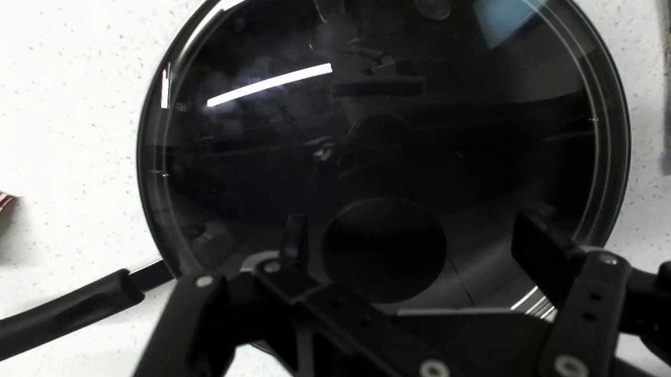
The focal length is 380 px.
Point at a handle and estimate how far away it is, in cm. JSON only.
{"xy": [110, 295], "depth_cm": 24.3}
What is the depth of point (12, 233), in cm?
31.8
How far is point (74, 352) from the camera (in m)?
0.370
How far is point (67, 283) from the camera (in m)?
0.336
